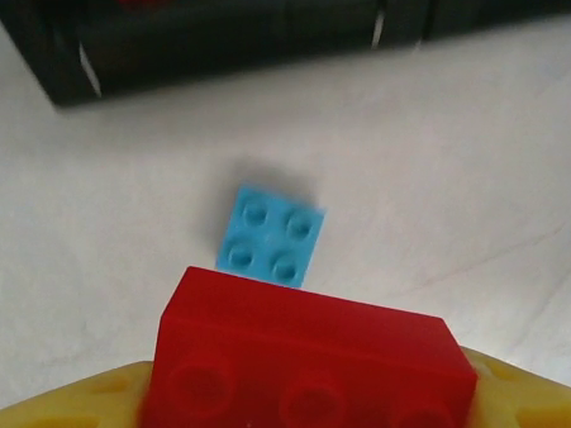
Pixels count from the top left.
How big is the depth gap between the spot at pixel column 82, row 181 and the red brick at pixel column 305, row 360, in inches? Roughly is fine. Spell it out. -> five inches
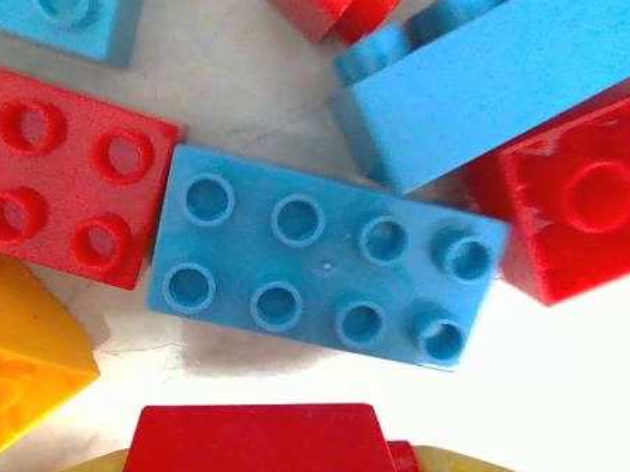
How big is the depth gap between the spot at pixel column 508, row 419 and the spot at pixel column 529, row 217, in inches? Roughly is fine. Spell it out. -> one inch
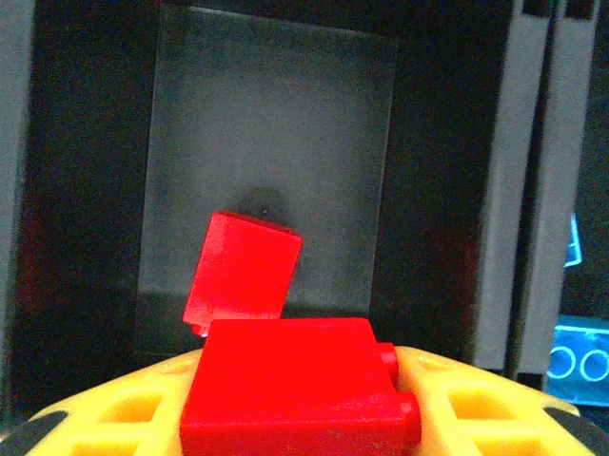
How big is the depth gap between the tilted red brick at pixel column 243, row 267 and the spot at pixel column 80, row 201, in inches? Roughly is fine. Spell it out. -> one inch
